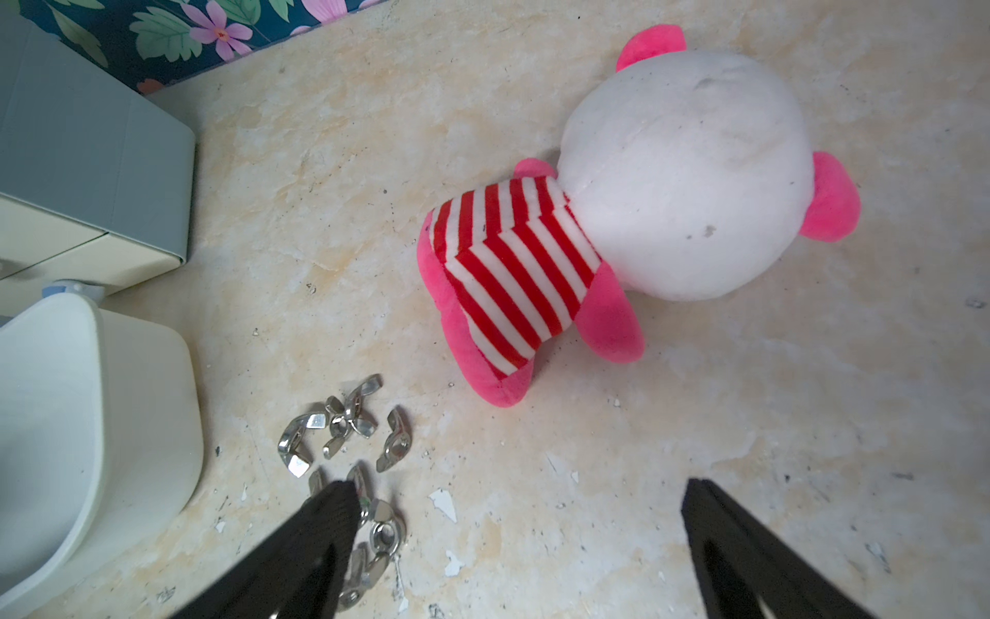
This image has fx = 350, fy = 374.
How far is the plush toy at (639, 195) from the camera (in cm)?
14.1
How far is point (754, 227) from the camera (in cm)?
13.4
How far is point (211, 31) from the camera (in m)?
0.35
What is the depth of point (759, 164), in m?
0.13
